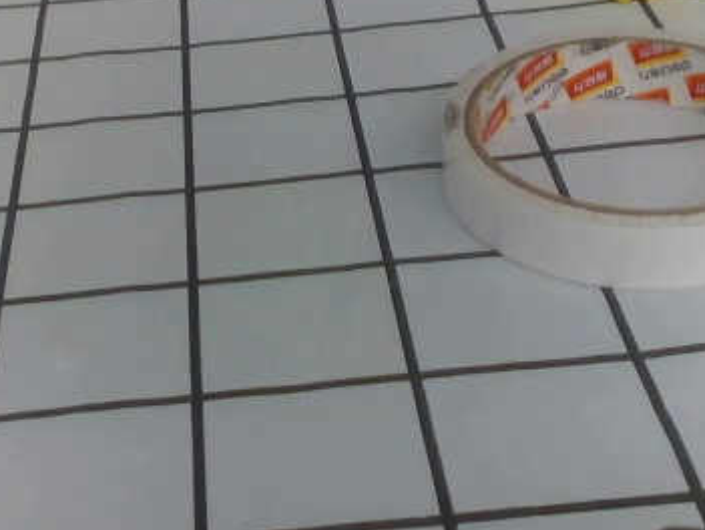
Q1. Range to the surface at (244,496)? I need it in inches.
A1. I'd say 10.5 in.

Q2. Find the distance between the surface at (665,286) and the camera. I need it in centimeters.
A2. Estimated at 31.9 cm.

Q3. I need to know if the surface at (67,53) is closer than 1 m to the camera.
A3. Yes.

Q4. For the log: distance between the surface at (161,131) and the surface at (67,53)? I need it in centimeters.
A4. It comes to 6.9 cm.

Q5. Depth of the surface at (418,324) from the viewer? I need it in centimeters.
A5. It's roughly 31.2 cm from the lens.

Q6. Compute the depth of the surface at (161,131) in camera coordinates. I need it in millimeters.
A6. The surface at (161,131) sits about 391 mm away.

